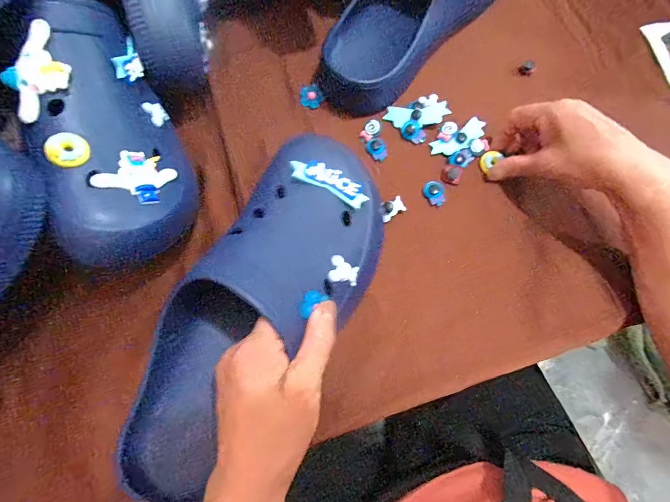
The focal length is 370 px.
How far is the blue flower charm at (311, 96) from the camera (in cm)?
39.6
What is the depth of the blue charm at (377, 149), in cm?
37.6
